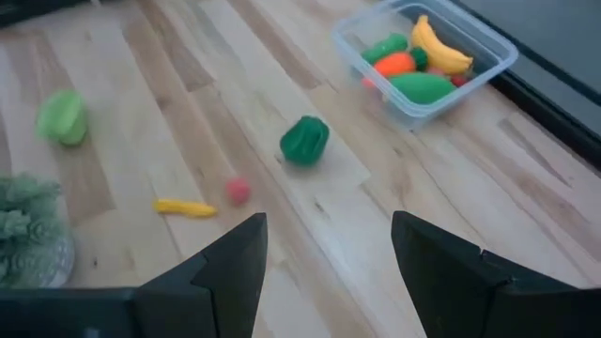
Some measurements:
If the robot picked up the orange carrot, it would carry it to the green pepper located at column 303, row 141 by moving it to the left in the frame.
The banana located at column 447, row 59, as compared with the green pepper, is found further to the right in the image.
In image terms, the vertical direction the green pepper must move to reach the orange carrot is up.
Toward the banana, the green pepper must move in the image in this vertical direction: up.
